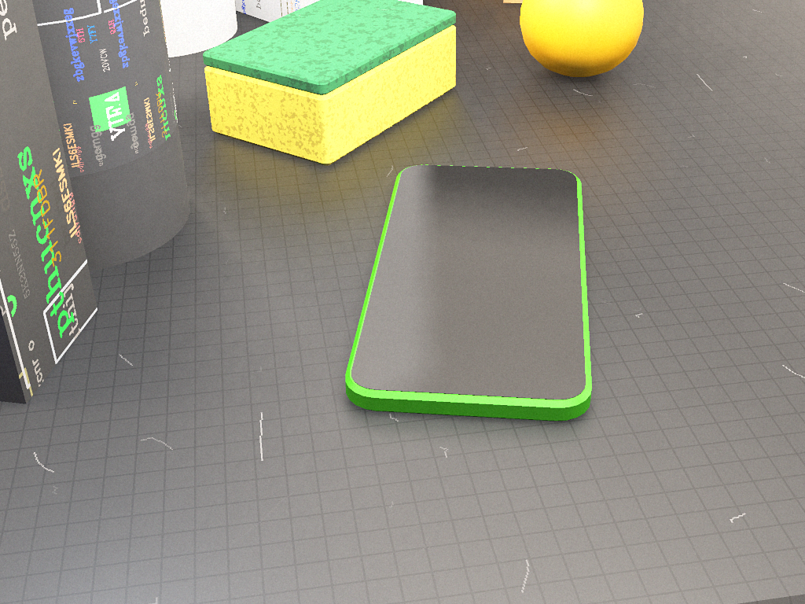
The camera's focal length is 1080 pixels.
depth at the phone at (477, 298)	14.9 inches
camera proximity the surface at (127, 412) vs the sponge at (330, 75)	the surface at (127, 412)
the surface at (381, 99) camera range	19.8 inches
